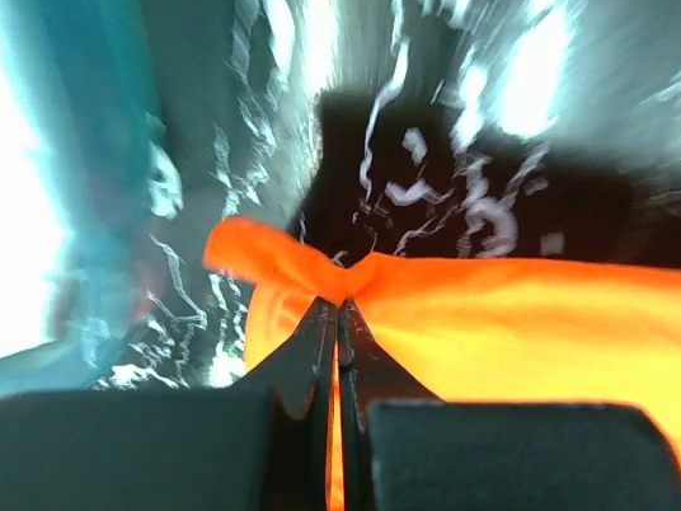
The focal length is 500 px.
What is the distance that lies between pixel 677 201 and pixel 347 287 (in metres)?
0.132

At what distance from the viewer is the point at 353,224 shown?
22.3 centimetres

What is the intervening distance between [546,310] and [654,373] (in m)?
0.056

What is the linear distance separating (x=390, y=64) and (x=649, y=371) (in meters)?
0.163

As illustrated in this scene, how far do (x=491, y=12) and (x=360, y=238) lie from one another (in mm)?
106

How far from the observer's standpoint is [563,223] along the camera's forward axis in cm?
20.2

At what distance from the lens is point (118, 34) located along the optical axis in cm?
18.8

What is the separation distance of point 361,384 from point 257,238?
0.436ft

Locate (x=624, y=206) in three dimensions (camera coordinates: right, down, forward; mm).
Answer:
(112, -19, 193)

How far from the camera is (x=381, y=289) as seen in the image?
0.644 ft

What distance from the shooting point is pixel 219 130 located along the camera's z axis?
0.209 m

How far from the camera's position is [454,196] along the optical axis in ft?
0.673

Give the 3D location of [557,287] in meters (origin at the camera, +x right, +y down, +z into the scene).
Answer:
(0.084, 0.013, 0.191)

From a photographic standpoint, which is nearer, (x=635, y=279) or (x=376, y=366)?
(x=376, y=366)

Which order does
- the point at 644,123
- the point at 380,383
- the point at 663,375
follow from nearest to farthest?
the point at 380,383 → the point at 644,123 → the point at 663,375

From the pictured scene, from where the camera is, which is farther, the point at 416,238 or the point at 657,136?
the point at 416,238

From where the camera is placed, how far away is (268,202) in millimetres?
225

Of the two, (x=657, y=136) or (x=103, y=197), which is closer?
(x=657, y=136)

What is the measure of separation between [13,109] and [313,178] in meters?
0.113

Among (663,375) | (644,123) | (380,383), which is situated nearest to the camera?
(380,383)

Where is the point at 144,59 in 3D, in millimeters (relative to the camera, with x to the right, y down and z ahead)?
(-79, -79, 197)

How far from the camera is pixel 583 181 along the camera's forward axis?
19.0cm

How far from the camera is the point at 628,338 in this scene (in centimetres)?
19.6
